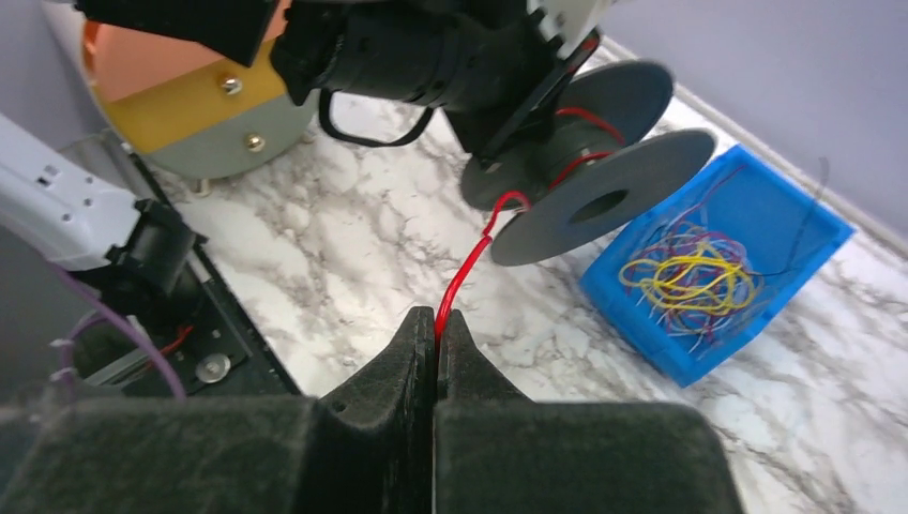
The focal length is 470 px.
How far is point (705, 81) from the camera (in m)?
0.731
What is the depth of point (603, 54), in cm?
79.0
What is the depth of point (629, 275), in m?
0.548
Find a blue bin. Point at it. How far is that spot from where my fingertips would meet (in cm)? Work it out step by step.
Where the fingertips would meet: pixel (440, 319), depth ≈ 14.9 cm
Blue bin: pixel (765, 213), depth ≈ 53.9 cm
Ahead = object depth - fingertip depth = 53.9 - 14.9 = 39.0 cm
Right of the fingertips ≈ 36.6 cm
Down from the fingertips ≈ -7.3 cm
Distance = √(ahead² + right² + down²) = √(39.0² + 36.6² + (-7.3)²) = 54.0 cm
